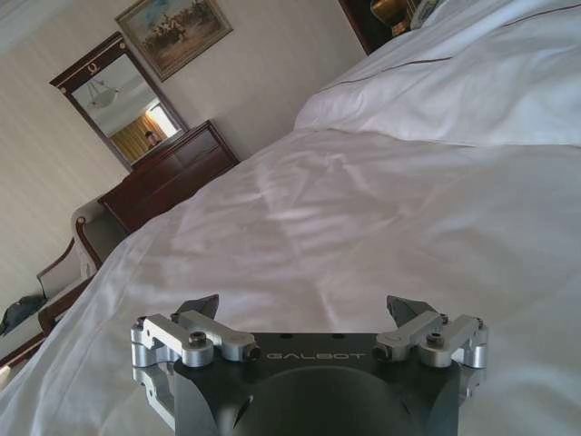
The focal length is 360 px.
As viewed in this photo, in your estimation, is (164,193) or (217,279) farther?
(164,193)

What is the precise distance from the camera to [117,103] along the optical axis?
10.446ft

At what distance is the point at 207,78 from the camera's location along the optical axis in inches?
128.26

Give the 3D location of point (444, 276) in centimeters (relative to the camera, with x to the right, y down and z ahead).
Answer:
(12.0, 4.2, 27.0)

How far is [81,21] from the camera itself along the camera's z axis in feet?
9.831

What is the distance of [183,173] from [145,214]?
1.643ft

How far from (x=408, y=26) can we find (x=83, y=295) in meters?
2.181

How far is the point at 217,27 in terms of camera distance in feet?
10.323

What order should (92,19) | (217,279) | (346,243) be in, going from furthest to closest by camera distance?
1. (92,19)
2. (217,279)
3. (346,243)

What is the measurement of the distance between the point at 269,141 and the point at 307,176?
2859mm

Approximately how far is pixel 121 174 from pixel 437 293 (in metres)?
3.588

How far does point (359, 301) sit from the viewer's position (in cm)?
31.7

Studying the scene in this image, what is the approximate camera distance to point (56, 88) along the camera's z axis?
10.138 feet

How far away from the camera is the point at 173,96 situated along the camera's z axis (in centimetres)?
326.4

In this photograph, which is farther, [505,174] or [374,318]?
[505,174]

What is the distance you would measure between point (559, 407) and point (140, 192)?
319.3cm

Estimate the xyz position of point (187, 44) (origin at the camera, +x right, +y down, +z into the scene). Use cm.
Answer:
(-88.5, -158.5, 315.0)

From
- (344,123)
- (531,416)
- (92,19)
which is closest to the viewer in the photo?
(531,416)

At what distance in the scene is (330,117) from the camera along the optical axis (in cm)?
111.5

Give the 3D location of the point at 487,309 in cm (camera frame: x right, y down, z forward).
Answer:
(12.9, 5.6, 22.6)

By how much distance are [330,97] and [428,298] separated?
0.959 meters

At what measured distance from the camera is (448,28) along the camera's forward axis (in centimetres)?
73.8

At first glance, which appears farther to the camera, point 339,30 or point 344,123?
point 339,30
